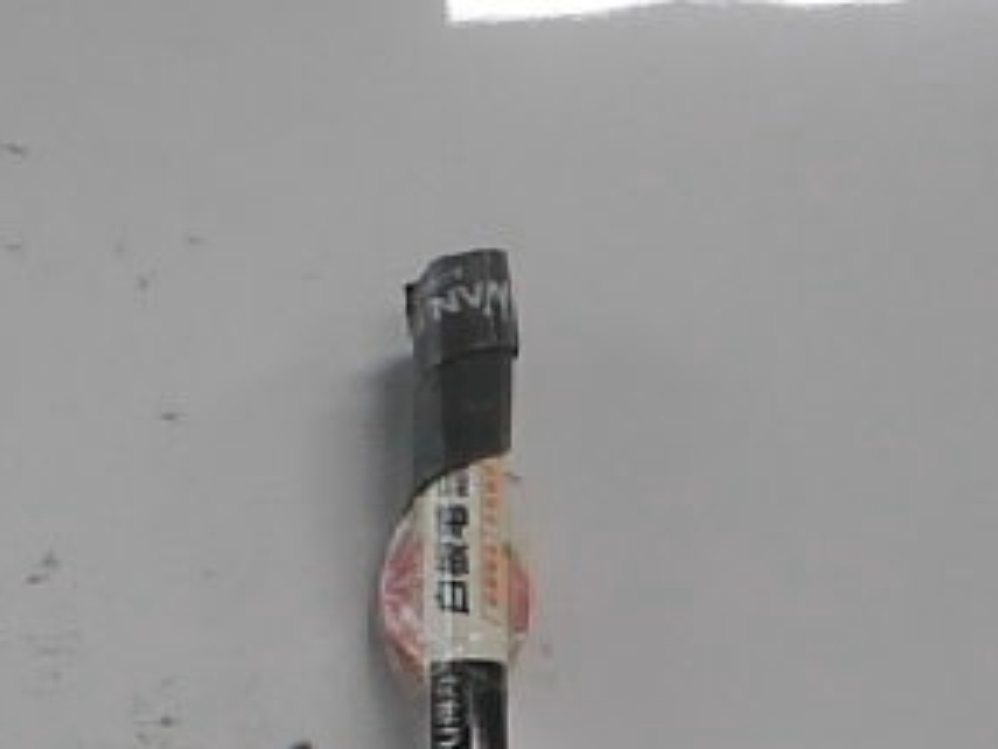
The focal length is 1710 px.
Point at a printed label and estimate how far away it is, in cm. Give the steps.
Location: (456, 621)
Edge pixels: (461, 471), (467, 657)
Size in pixels = sqrt((467 - 461)^2 + (657 - 471)^2) = 186 px
Real size ≈ 3.4 cm
Distance from the camera = focal length * real size / size in pixels = 1710 * 3.4 / 186 = 31.3 cm
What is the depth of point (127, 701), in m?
0.334
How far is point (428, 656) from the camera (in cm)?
31.4
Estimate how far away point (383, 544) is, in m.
0.341
